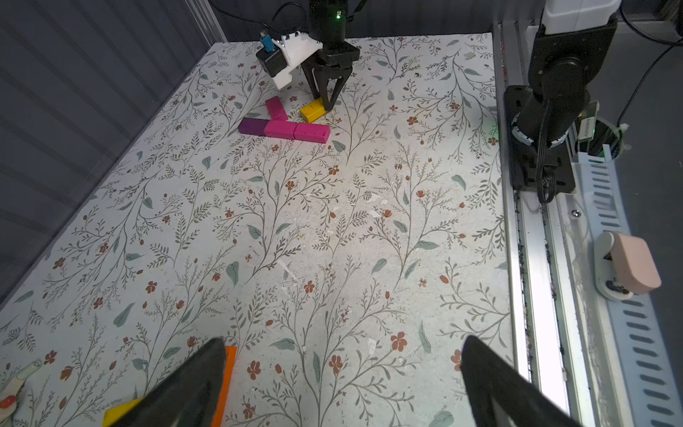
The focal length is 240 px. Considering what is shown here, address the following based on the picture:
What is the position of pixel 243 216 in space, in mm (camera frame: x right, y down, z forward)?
(-154, 6, 377)

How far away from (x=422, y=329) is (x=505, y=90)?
15.96 inches

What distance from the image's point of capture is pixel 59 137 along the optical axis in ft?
1.40

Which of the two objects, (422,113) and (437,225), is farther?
(422,113)

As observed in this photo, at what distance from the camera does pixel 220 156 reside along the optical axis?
1.470 feet

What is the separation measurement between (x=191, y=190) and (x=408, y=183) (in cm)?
36.6

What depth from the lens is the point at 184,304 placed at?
0.32 m

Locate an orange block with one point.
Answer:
[225, 381]

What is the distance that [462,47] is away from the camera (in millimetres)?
490

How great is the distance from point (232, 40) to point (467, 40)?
2.047 ft

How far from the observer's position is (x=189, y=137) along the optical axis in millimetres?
489

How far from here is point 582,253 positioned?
277 mm

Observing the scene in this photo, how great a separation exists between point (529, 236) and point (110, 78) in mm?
771

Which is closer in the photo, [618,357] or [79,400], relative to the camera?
[618,357]

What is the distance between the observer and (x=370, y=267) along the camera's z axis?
0.31m

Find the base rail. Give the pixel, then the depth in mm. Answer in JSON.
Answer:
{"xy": [535, 259], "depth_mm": 285}

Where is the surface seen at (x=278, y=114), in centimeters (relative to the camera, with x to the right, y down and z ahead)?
(-12.1, -17.4, 45.9)

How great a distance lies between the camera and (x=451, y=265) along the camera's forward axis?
0.970ft

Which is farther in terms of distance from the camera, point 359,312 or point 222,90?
point 222,90
